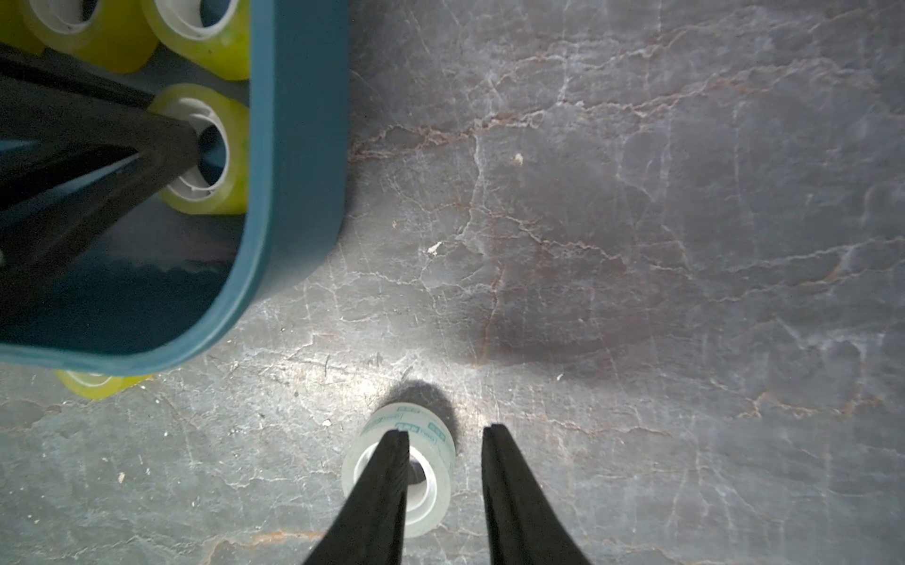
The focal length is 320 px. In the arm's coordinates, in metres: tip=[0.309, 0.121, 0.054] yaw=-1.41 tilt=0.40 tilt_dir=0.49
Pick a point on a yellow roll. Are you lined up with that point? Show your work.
Yellow roll: at (215, 45)
Where the gripper would land: (461, 387)
Error right in the image ≈ -0.090 m
Error up in the image ≈ 0.127 m
Image right, in the arm's axes = (cos(yaw), sin(yaw)) = (cos(-1.41), sin(-1.41)) = (0.160, -0.987)
Image up, in the arm's axes = (-sin(yaw), cos(yaw)) = (0.987, 0.160)
Move = error right · image right + error up · image up = -0.090 · (0.160, -0.987) + 0.127 · (0.987, 0.160) = (0.111, 0.109) m
New position = tip + move = (0.309, 0.121) + (0.111, 0.109) = (0.420, 0.230) m
Distance to move = √(0.111² + 0.109²) = 0.156 m
Lined up (within 0.02 m)? 0.156 ≥ 0.02, so no
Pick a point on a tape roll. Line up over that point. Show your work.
Tape roll: at (431, 450)
Where the gripper would land: (461, 387)
Error right in the image ≈ -0.010 m
Error up in the image ≈ -0.018 m
Image right, in the arm's axes = (cos(yaw), sin(yaw)) = (cos(-1.41), sin(-1.41)) = (0.160, -0.987)
Image up, in the arm's axes = (-sin(yaw), cos(yaw)) = (0.987, 0.160)
Move = error right · image right + error up · image up = -0.010 · (0.160, -0.987) + (-0.018) · (0.987, 0.160) = (-0.019, 0.007) m
New position = tip + move = (0.309, 0.121) + (-0.019, 0.007) = (0.290, 0.128) m
Distance to move = √((-0.019)² + 0.007²) = 0.02025 m
Lined up already (within 0.02 m)? 0.02025 ≥ 0.02, so no
